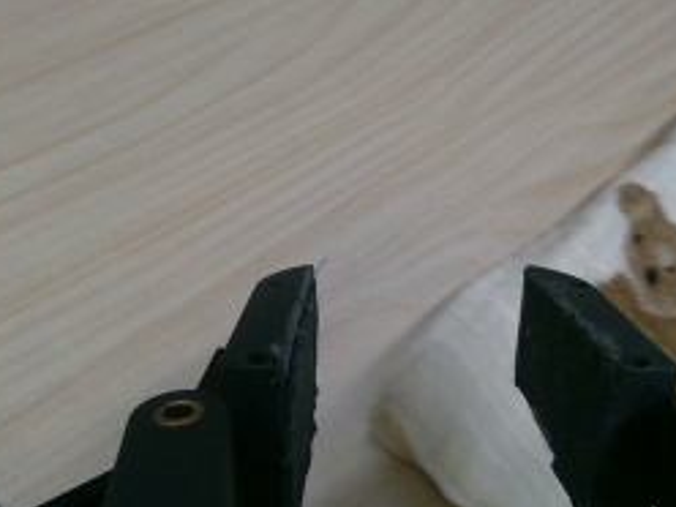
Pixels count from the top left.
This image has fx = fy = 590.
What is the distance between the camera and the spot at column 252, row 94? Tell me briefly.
About 21.3 cm from the camera.

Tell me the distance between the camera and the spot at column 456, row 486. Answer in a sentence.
I'd estimate 13.2 cm.

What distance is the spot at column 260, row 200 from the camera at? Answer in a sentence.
I'd estimate 18.4 cm.

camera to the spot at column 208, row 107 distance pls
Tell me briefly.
Roughly 20.9 cm.

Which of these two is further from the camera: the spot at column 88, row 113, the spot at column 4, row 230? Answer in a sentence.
The spot at column 88, row 113, it's more distant.

